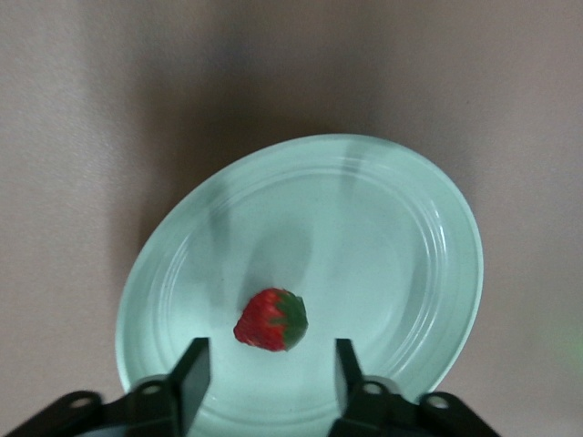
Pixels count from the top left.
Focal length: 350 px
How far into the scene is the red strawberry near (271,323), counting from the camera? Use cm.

Approx. 17.3 cm

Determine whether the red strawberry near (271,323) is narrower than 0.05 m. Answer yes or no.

Yes

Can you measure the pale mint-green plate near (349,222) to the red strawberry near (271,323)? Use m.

Approx. 0.067 m

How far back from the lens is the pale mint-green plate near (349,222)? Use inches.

Approx. 7.6 in

